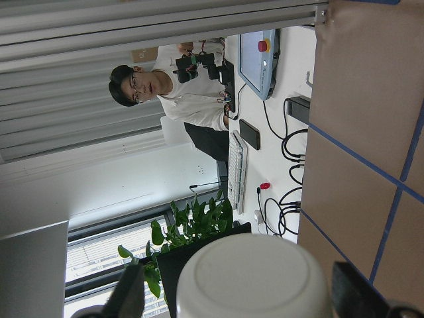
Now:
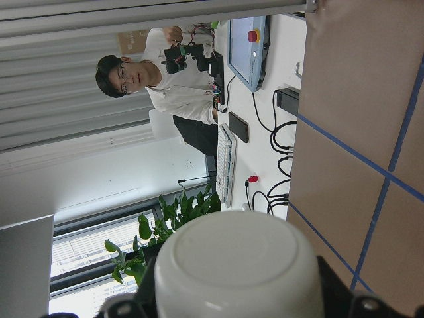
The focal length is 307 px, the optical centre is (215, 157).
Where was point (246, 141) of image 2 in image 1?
[257, 148]
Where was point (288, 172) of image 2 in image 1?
[300, 180]
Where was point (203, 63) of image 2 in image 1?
[213, 72]
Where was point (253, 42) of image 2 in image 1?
[263, 51]
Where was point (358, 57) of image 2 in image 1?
[368, 68]
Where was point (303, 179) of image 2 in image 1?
[314, 188]
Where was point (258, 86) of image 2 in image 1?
[268, 94]
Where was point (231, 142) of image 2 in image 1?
[242, 149]
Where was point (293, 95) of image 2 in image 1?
[303, 104]
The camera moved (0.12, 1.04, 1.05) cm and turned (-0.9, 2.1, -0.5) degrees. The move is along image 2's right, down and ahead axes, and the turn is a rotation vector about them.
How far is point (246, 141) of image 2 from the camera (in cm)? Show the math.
Same point in image 1: (257, 148)
Lens distortion: small
Without the rotation = (257, 148) rotated by (0.9, -2.1, 0.5) degrees = (246, 144)
Disparity in y = 144 − 141 = 3 px, too small to triangulate
Depth ≈ 110.2 cm
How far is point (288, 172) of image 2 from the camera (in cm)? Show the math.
Same point in image 1: (300, 180)
Lens distortion: small
Without the rotation = (300, 180) rotated by (0.9, -2.1, 0.5) degrees = (288, 176)
Disparity in y = 176 − 172 = 4 px, too small to triangulate
Depth ≈ 87.5 cm
